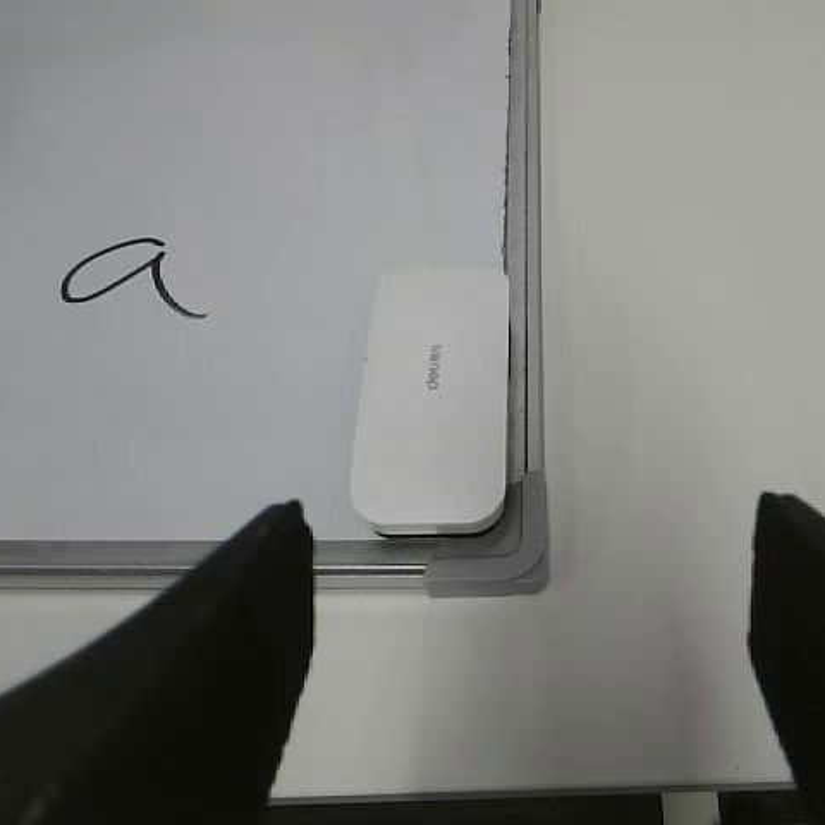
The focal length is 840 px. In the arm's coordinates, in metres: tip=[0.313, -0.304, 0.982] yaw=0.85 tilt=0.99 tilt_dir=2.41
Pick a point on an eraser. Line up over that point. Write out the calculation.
Eraser: at (433, 397)
Spot straight below the gripper: (511, 761)
Error right in the picture: about -0.032 m
Error up in the picture: about 0.137 m
Picture right, in the arm's axes = (cos(yaw), sin(yaw)) = (cos(0.85), sin(0.85)) = (0.660, 0.751)
Picture up, in the arm's axes = (-sin(yaw), cos(yaw)) = (-0.751, 0.660)
Move = error right * picture right + error up * picture up = -0.032 * (0.660, 0.751) + 0.137 * (-0.751, 0.660) = (-0.124, 0.066) m
Target = tip + move = (0.313, -0.304) + (-0.124, 0.066) = (0.189, -0.238) m
Length of the move = sqrt((-0.124)^2 + 0.066^2) = 0.140 m
Lined up before the move (within 0.02 m)? 0.140 >= 0.02, so no
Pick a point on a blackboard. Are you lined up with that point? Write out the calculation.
Blackboard: at (241, 155)
Spot straight below the gripper: (511, 761)
Error right in the picture: about -0.147 m
Error up in the picture: about 0.311 m
Picture right, in the arm's axes = (cos(yaw), sin(yaw)) = (cos(0.85), sin(0.85)) = (0.660, 0.751)
Picture up, in the arm's axes = (-sin(yaw), cos(yaw)) = (-0.751, 0.660)
Move = error right * picture right + error up * picture up = -0.147 * (0.660, 0.751) + 0.311 * (-0.751, 0.660) = (-0.331, 0.095) m
Target = tip + move = (0.313, -0.304) + (-0.331, 0.095) = (-0.018, -0.209) m
Length of the move = sqrt((-0.331)^2 + 0.095^2) = 0.344 m
Lined up (within 0.02 m)? 0.344 >= 0.02, so no
